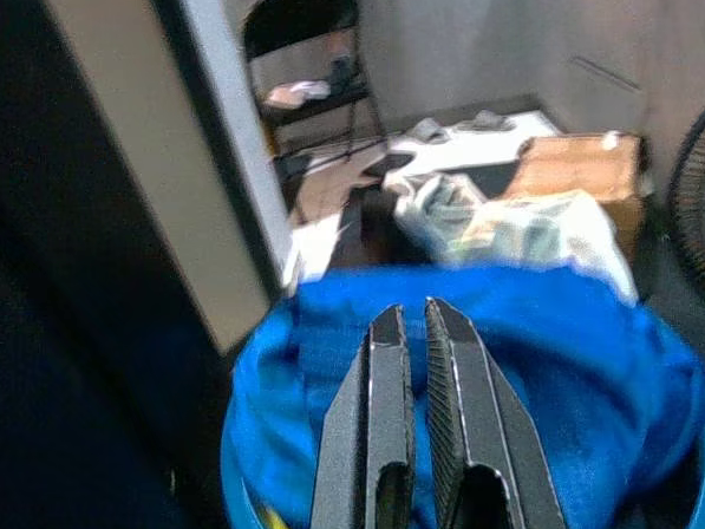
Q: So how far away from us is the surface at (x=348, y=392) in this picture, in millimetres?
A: Approx. 85 mm
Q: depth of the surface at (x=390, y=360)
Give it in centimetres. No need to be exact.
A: Approx. 9 cm
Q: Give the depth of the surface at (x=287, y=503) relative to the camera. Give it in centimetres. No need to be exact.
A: Approx. 27 cm
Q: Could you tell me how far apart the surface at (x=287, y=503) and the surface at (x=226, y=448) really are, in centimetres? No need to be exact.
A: Approx. 7 cm
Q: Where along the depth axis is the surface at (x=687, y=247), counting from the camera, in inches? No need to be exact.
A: Approx. 21 in
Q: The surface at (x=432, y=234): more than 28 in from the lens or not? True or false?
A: False
